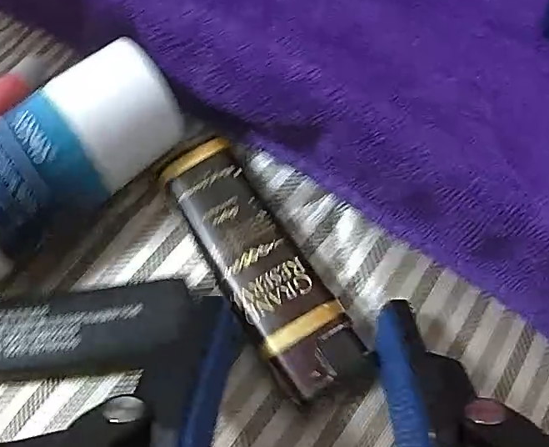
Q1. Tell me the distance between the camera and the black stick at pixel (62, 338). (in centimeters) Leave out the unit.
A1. 11.8

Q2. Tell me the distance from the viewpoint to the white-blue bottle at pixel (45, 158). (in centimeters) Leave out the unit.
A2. 11.7

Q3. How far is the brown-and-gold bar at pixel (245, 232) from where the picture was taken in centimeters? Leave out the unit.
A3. 13.1

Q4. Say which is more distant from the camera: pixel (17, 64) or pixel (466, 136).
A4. pixel (17, 64)

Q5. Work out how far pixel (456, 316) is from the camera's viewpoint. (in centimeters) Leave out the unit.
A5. 12.9

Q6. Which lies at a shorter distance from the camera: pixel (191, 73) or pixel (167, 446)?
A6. pixel (167, 446)

